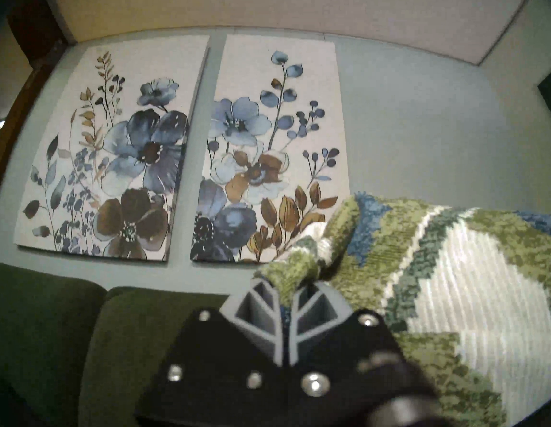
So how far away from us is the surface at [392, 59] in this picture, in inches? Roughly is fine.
49
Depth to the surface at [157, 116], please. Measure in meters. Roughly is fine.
1.01
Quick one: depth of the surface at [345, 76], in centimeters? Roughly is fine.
117
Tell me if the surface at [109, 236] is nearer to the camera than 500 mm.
no
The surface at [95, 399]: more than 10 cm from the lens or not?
yes
